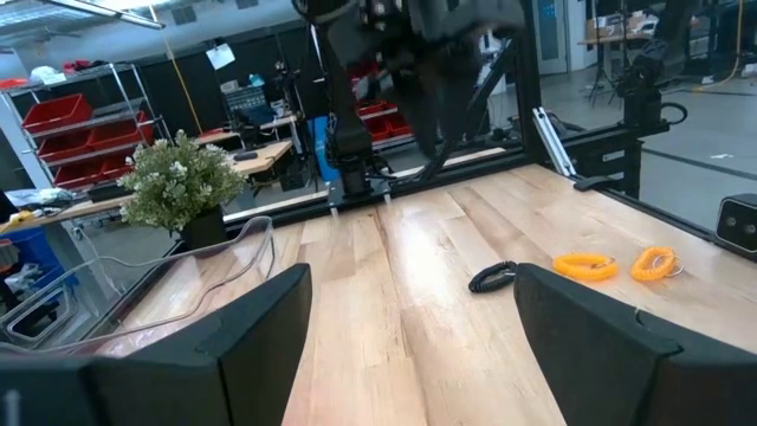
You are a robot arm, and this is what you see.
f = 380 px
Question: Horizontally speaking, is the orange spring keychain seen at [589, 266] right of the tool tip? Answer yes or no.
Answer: yes

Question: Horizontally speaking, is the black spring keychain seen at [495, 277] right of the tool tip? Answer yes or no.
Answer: yes

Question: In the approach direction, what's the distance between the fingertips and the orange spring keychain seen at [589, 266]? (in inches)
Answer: about 10.8 inches

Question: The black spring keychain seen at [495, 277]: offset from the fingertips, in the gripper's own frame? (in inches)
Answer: 4.5 inches right, 6.1 inches down, 11.2 inches forward

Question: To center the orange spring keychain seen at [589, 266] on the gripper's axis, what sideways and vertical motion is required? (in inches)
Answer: 8.4 inches right, 5.4 inches down

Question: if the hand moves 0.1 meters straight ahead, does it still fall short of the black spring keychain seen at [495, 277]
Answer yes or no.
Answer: yes

